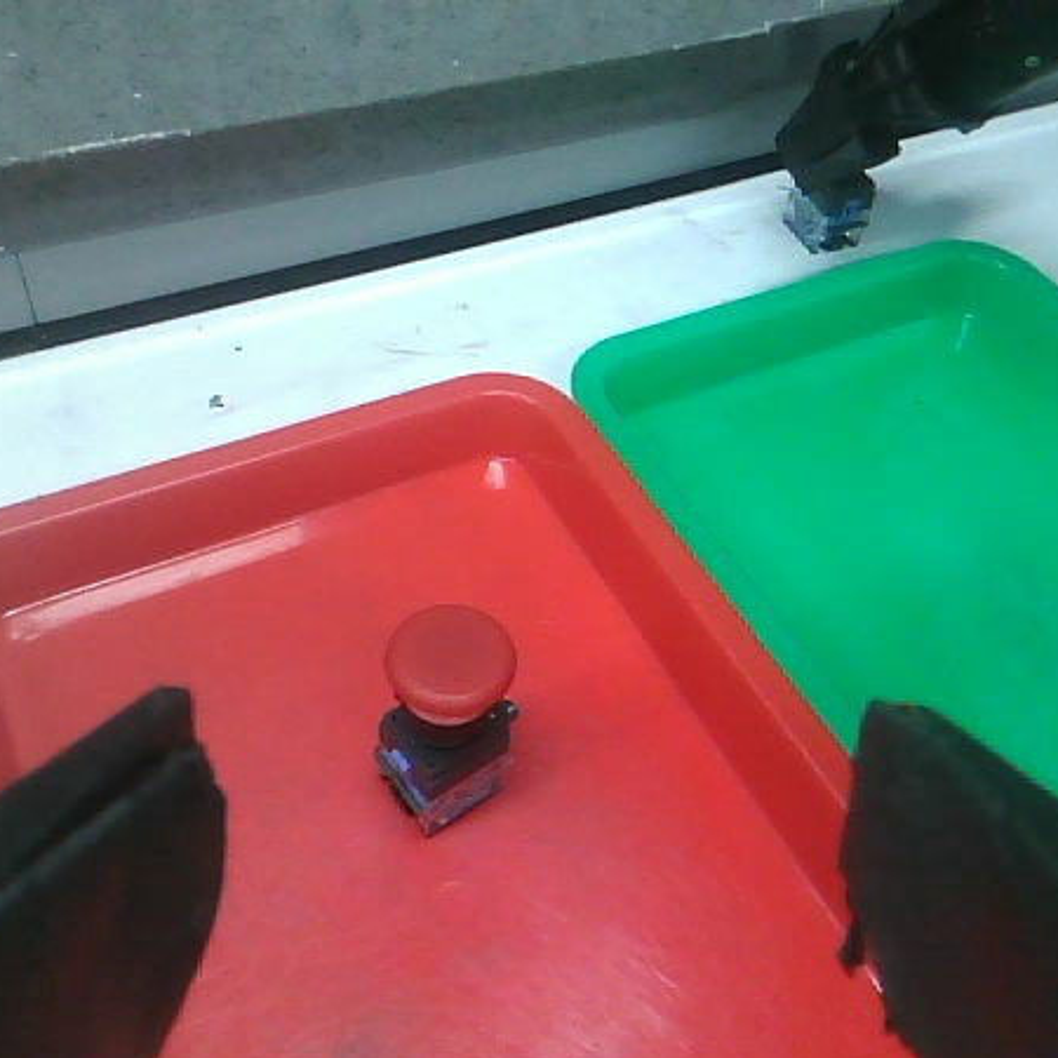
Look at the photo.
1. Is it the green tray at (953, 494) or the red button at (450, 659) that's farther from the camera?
the green tray
